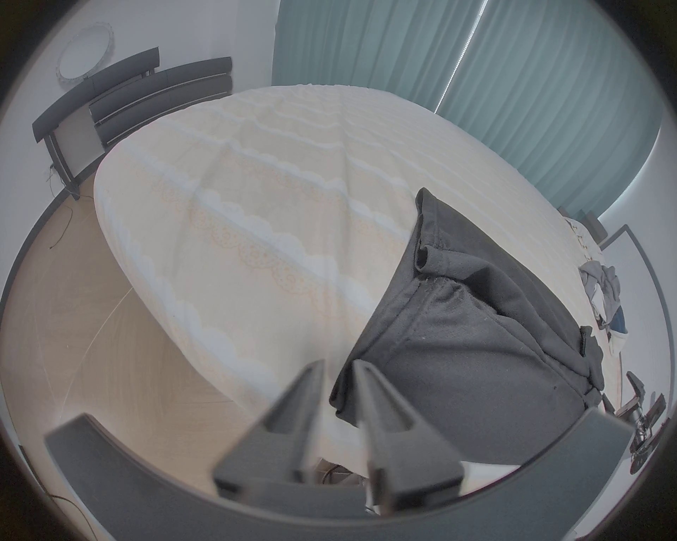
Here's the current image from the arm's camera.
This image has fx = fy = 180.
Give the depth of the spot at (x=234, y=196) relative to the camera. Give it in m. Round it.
The camera is 0.13 m from the spot at (x=234, y=196).
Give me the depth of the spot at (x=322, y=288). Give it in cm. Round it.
11 cm from the camera.
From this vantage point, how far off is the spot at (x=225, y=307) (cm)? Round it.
Its depth is about 9 cm.
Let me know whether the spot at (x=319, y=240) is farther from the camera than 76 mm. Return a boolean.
true
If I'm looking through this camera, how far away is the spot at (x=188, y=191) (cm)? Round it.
That's 12 cm.
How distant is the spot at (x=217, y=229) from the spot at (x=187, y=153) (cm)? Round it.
Estimated: 14 cm.
